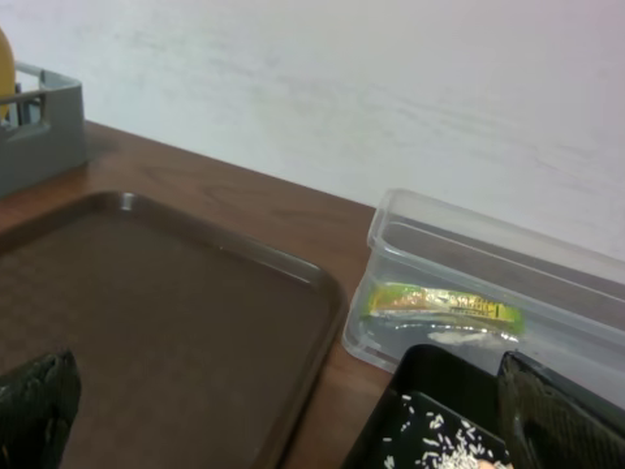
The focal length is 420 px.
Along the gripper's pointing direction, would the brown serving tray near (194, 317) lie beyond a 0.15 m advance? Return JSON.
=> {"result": true}
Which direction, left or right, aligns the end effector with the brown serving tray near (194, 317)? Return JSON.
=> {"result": "left"}
